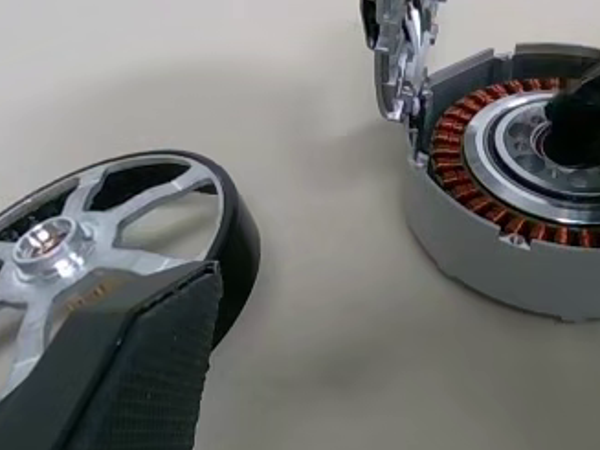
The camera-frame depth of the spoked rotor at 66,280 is 183 mm.
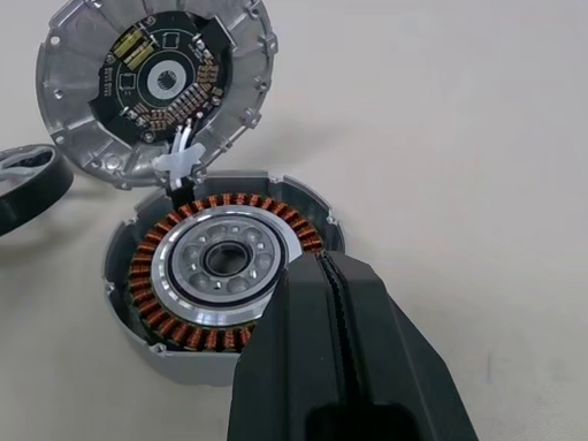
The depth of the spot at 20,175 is 198 mm.
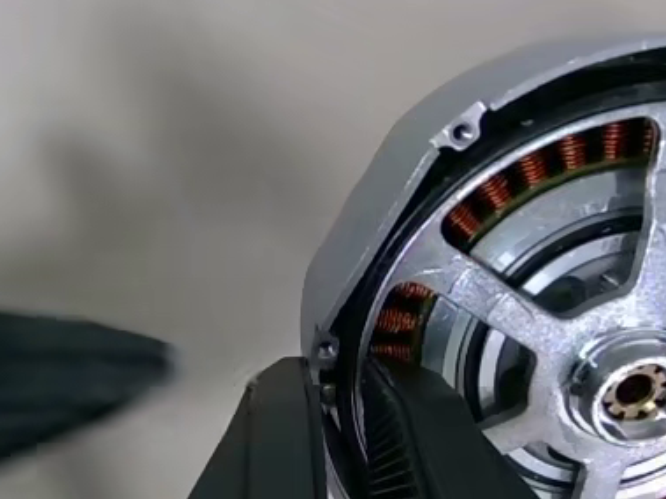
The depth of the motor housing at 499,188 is 89 mm.
